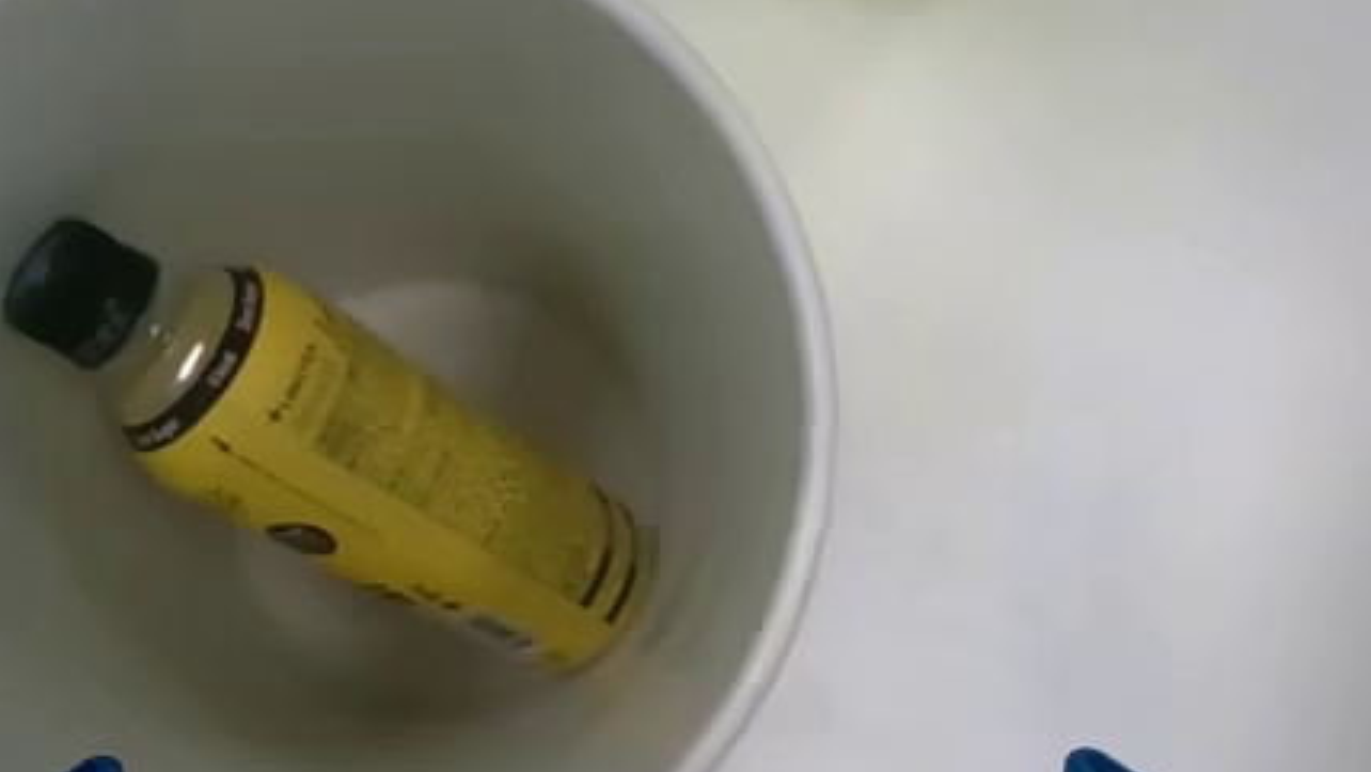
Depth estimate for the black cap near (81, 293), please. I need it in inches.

It's 11.5 in away.

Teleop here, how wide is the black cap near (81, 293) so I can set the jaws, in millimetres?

Just about 29 mm.

